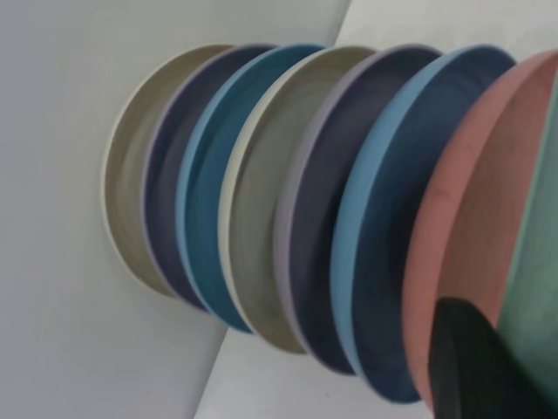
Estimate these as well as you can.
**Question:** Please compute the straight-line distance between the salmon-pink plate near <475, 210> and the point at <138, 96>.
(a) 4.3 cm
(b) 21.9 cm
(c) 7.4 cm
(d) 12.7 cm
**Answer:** b

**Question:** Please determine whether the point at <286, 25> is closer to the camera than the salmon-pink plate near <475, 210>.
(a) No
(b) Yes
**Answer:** a

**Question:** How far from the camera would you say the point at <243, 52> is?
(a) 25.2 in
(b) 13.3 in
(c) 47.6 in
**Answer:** b

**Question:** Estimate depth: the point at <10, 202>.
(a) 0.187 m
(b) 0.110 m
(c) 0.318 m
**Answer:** c

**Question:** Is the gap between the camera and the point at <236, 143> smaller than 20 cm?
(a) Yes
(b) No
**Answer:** b

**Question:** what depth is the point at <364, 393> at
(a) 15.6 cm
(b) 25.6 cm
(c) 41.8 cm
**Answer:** c

